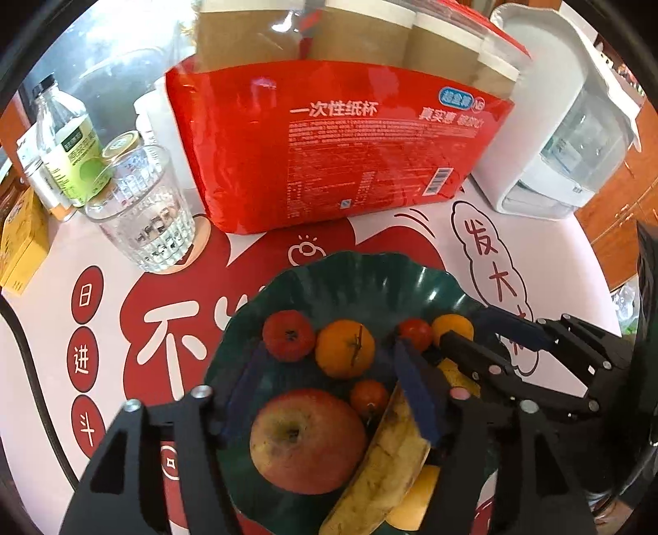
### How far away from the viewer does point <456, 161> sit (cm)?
20.0 cm

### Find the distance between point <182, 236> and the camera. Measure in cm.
19.1 cm

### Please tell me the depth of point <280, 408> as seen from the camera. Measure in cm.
12.0 cm

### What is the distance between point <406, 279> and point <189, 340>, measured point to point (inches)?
7.0 in

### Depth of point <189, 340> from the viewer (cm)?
17.3 cm

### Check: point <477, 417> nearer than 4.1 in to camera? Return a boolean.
true

